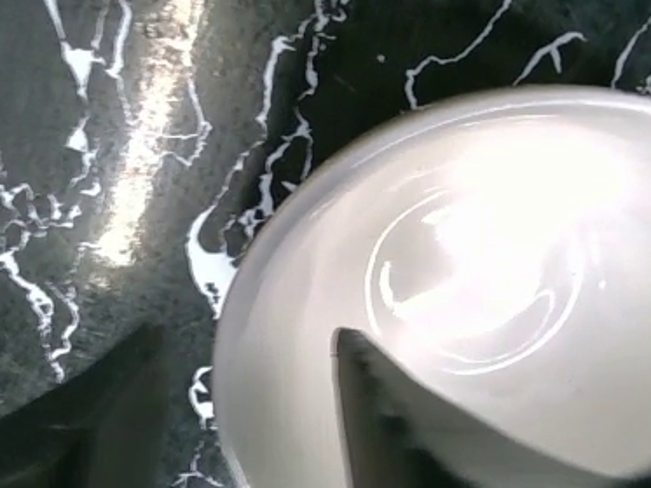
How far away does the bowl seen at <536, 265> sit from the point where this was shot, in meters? ~0.178 meters
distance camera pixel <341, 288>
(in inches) ~7.1 inches
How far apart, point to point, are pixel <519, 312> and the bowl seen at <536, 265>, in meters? ~0.014 meters
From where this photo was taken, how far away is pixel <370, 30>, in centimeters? ~16.5 centimeters
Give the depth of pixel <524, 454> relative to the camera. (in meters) ~0.085 meters
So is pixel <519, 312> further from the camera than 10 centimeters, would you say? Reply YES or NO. YES
